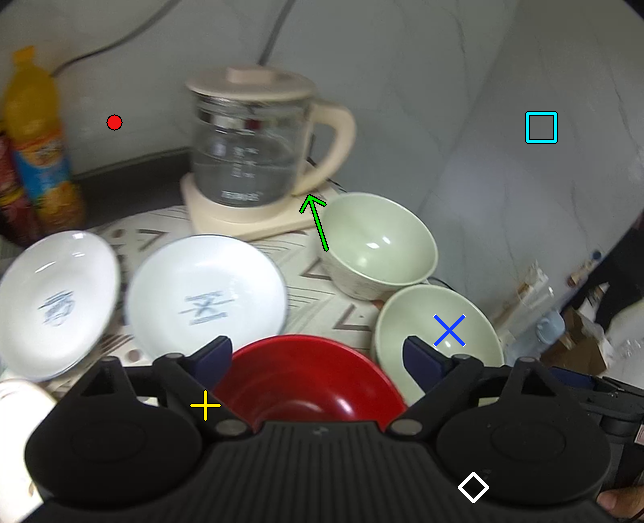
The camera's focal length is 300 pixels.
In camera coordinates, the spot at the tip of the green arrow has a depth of 435 millimeters.
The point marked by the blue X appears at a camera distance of 320 millimeters.
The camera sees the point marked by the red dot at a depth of 320 millimeters.
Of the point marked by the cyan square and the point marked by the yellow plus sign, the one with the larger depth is the point marked by the cyan square.
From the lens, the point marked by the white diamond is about 38 millimeters away.
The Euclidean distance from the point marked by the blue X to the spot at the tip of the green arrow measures 269 millimeters.
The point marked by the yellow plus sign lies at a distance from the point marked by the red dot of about 441 millimeters.
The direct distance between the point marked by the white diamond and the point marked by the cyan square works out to 868 millimeters.
